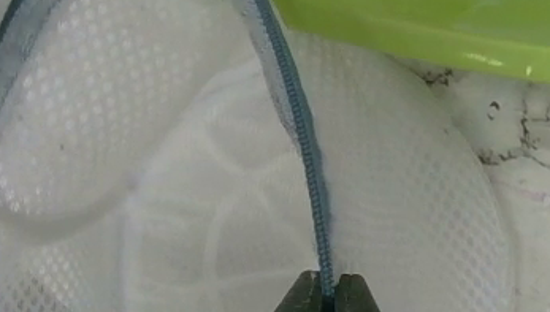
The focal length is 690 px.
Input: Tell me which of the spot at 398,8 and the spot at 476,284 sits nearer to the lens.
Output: The spot at 398,8
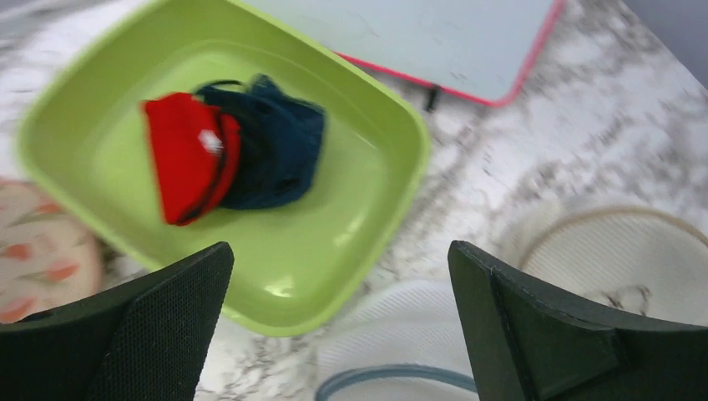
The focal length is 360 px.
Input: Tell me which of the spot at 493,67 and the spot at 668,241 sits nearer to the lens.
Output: The spot at 668,241
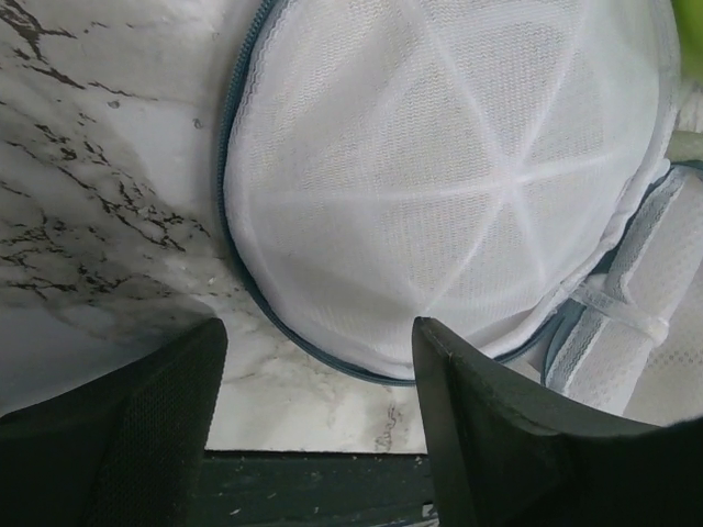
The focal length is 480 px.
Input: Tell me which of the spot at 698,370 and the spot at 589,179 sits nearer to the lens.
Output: The spot at 589,179
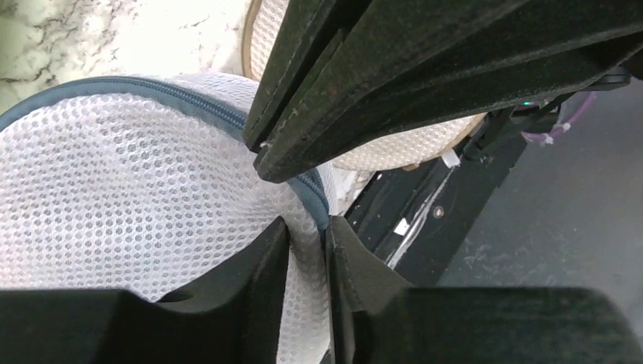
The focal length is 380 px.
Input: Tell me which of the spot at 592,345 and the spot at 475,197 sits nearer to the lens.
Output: The spot at 592,345
